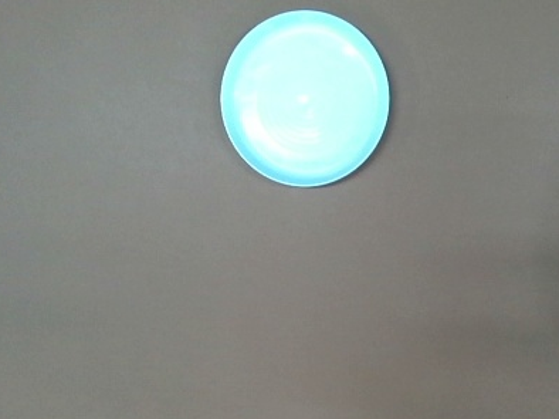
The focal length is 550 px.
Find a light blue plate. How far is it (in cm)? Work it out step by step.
Position in the image: (305, 81)
Edge pixels: (244, 37), (365, 159)
Size in pixels = √((365 - 244)² + (159 - 37)²) = 172 px
True size ≈ 18.4 cm
Distance from the camera = focal length · true size / size in pixels = 550 · 18.4 / 172 = 58.8 cm
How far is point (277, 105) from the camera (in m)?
0.610
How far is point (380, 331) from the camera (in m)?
0.656
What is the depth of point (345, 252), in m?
0.641
